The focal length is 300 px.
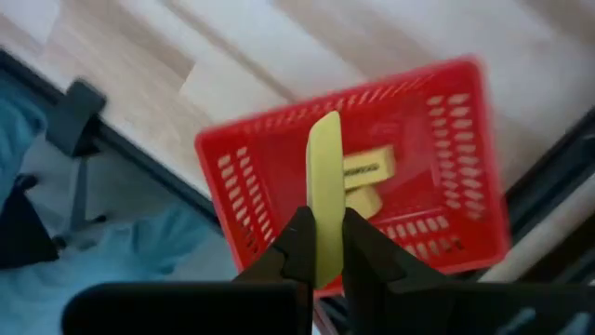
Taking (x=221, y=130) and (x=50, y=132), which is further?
(x=50, y=132)

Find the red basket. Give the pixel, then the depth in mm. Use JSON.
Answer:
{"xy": [280, 158], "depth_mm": 217}

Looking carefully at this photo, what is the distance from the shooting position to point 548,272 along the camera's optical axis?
21.1 cm

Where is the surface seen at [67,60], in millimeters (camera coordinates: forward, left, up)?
(222, 171, 80)

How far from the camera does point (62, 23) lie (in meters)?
0.22

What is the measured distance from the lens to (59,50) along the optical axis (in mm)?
221

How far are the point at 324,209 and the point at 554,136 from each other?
0.19 m

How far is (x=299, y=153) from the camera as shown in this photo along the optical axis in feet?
0.70

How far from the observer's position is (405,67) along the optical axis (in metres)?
0.20

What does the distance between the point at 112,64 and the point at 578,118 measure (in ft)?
1.05

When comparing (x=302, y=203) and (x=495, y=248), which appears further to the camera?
(x=302, y=203)

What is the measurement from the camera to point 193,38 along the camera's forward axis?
0.683ft

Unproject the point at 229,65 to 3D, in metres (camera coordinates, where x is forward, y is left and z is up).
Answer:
(0.210, 0.048, 0.072)

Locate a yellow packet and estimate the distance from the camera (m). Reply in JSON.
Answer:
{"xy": [324, 187], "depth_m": 0.096}

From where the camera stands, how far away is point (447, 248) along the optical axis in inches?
6.94

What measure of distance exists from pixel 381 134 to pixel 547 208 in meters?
0.12

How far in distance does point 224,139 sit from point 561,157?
0.700ft

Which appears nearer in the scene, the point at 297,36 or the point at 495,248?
the point at 495,248

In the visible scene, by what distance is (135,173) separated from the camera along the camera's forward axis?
24.0 cm
